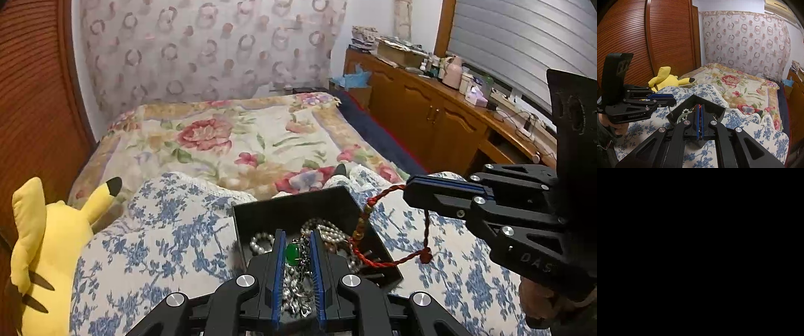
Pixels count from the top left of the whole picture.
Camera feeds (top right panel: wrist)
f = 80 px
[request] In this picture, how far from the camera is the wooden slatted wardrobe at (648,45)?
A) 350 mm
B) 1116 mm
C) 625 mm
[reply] C)
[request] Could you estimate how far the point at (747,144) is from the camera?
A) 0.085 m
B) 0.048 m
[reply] B)
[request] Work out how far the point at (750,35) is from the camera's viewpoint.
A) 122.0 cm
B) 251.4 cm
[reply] A)
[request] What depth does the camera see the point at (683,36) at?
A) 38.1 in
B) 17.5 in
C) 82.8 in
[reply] A)
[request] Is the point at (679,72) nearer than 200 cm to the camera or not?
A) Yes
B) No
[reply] A)
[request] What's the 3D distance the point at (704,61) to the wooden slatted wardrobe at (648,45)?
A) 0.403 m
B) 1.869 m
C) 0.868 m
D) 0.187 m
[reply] B)
